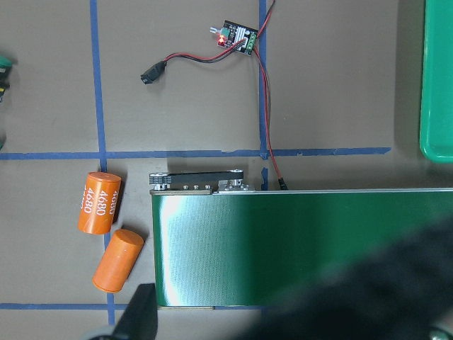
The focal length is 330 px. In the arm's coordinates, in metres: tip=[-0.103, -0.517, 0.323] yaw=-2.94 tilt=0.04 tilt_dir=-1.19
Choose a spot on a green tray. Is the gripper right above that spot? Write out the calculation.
Green tray: pixel (436, 120)
Where the gripper would land: (241, 201)
Gap right in the picture ~ 0.286 m
Gap up in the picture ~ 0.102 m
Picture right, in the arm's axes = (cos(yaw), sin(yaw)) = (cos(-2.94), sin(-2.94)) = (-0.980, -0.200)
Picture up, in the arm's axes = (-sin(yaw), cos(yaw)) = (0.200, -0.980)
Move = gap right * picture right + gap up * picture up = 0.286 * (-0.980, -0.200) + 0.102 * (0.200, -0.980) = (-0.260, -0.157) m
New position = tip + move = (-0.103, -0.517) + (-0.260, -0.157) = (-0.363, -0.674) m
Distance to move = sqrt((-0.260)**2 + (-0.157)**2) = 0.304 m
Lined up (within 0.02 m)? 0.304 >= 0.02, so no
